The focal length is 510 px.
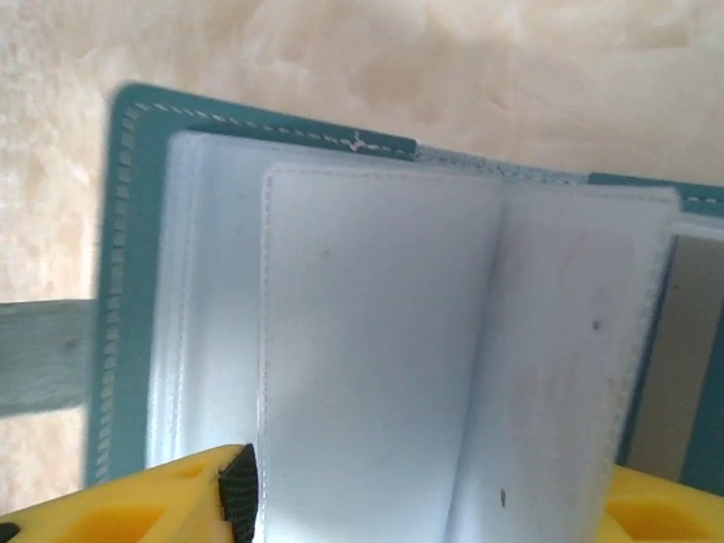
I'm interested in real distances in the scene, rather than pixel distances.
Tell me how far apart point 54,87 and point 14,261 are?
0.115 metres

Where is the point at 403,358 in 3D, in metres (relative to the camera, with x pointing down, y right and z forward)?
(0.015, 0.007, 0.090)

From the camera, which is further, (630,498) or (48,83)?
(48,83)

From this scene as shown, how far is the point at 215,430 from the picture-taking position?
0.338 feet

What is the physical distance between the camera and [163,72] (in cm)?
21.8

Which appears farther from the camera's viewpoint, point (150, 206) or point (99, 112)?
point (99, 112)

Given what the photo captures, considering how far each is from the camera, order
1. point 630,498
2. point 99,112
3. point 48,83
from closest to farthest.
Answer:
point 630,498
point 99,112
point 48,83

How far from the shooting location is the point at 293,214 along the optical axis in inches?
3.37

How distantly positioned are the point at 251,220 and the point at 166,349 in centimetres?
3.0

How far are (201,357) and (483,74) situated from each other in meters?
0.092

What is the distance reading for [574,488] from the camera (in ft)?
0.195

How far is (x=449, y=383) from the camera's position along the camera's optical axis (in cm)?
9.2

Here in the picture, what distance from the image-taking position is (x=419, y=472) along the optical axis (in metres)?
0.095

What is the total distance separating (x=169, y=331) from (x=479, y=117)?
86mm

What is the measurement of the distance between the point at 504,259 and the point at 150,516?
6.6 centimetres

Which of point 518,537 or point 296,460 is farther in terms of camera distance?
point 296,460

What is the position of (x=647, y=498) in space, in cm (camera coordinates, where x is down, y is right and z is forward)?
(3.1, 3.9, 6.8)

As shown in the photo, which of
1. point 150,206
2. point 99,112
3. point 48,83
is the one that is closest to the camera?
point 150,206

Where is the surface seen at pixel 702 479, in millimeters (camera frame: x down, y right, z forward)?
(40, 66, 95)

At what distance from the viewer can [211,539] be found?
0.244ft

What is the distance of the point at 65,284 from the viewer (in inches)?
11.08

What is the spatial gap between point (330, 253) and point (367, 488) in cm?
4.5

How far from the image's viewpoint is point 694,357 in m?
0.096
